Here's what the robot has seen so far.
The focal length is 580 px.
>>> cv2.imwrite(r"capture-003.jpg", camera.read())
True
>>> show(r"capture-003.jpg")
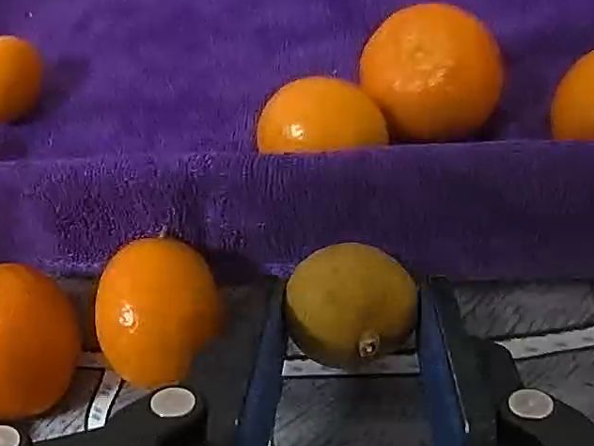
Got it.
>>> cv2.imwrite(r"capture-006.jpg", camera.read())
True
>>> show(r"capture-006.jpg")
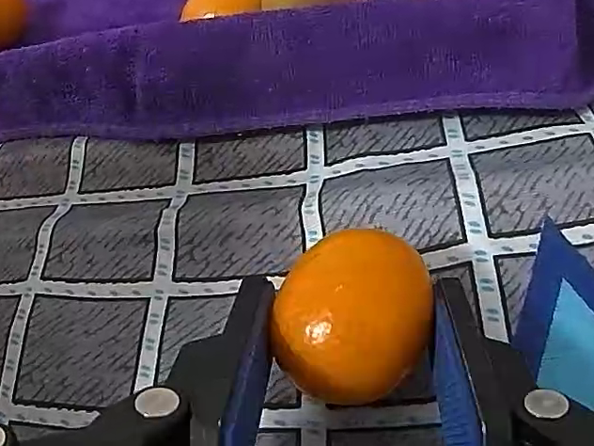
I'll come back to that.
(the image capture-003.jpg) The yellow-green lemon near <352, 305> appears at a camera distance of 0.104 meters.
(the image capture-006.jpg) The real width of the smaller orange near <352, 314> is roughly 0.031 meters.
